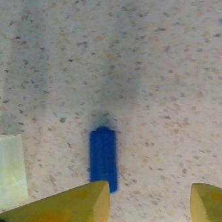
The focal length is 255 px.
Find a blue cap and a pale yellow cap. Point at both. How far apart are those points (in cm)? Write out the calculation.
Blue cap: pixel (103, 157), depth: about 13.9 cm
Pale yellow cap: pixel (8, 170), depth: about 14.0 cm
Offset across the image: about 5.4 cm
Depth offset = 14.0 - 13.9 = 0.1 cm
Straight-line distance = sqrt(offset across the image^2 + depth offset^2) = sqrt(5.4^2 + 0.1^2) = 5.4 cm
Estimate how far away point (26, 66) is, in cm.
13.9
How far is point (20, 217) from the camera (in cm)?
6.5
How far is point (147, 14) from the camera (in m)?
0.146
